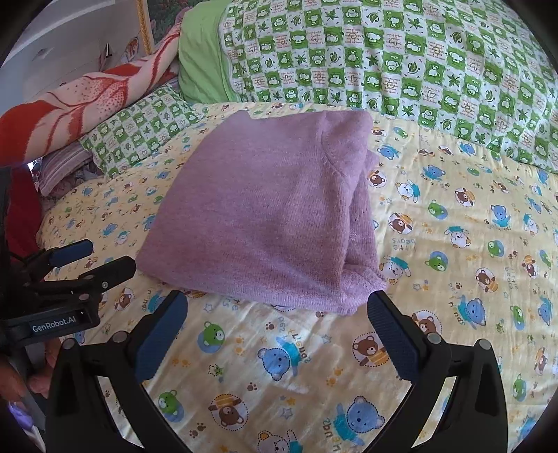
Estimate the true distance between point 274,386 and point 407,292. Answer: About 136 millimetres apart.
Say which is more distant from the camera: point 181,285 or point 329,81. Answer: Point 329,81, it's more distant.
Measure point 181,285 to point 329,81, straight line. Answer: About 447 millimetres apart.
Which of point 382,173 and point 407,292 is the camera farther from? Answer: The farther one is point 382,173.
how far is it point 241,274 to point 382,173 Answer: The distance is about 225 millimetres.
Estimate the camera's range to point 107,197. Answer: It's about 379 millimetres away.
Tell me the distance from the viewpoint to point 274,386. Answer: About 127 millimetres from the camera.
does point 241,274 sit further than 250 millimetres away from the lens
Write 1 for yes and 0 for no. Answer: 0
